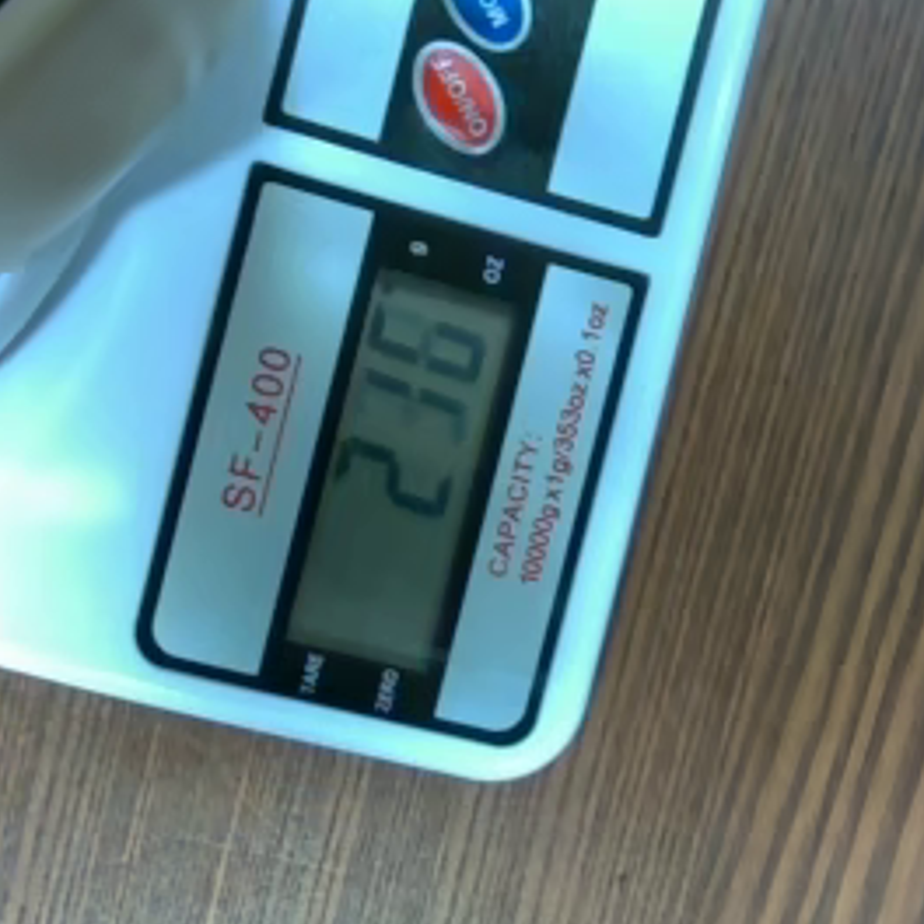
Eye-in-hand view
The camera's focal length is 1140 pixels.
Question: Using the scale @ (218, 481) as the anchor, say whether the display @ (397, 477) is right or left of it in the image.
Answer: Right.

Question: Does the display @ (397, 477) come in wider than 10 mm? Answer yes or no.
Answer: Yes.

